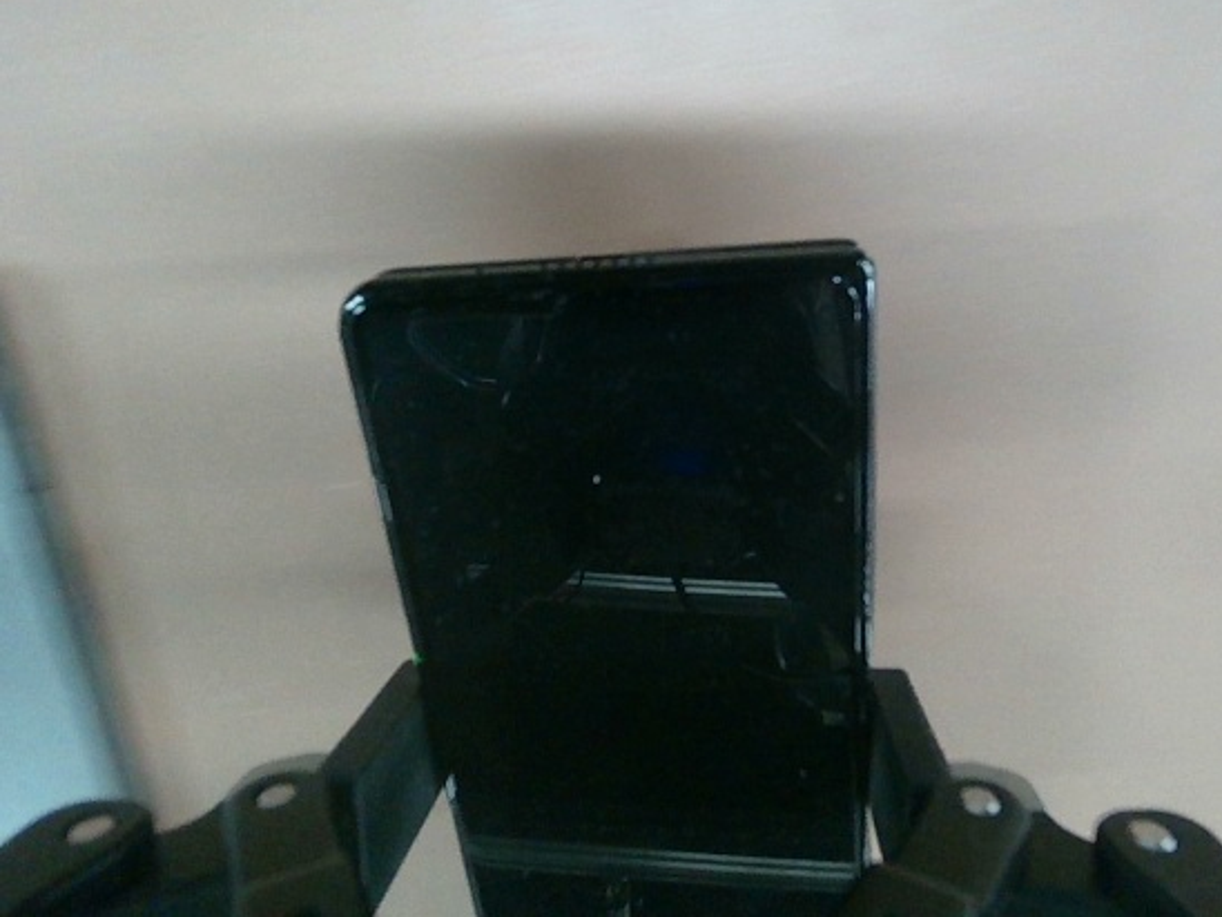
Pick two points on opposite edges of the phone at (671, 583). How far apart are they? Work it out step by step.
Actual size ≈ 6.8 cm
Endpoints: (404, 602), (869, 570)
Apparent size = sqrt((869 - 404)^2 + (602 - 570)^2) = 466 px
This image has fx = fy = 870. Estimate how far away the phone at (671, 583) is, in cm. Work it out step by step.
Depth = focal length * actual size / apparent size = 870 * 6.8 / 466 = 12.7 cm
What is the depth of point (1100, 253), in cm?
19.7
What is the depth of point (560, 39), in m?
0.177
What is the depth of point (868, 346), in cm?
11.2
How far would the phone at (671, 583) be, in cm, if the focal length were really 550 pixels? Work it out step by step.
Depth = focal length * actual size / apparent size = 550 * 6.8 / 466 = 8.0 cm
